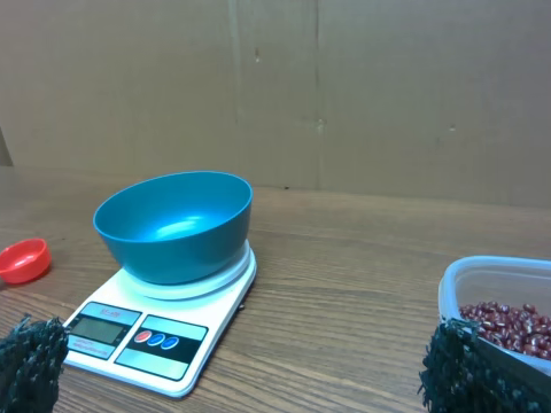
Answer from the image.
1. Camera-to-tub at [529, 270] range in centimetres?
30.9
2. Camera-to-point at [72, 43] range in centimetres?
70.4
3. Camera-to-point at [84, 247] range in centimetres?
52.3
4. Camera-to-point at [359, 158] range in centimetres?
61.1
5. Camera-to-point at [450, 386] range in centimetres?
8.9
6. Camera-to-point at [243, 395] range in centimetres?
29.6
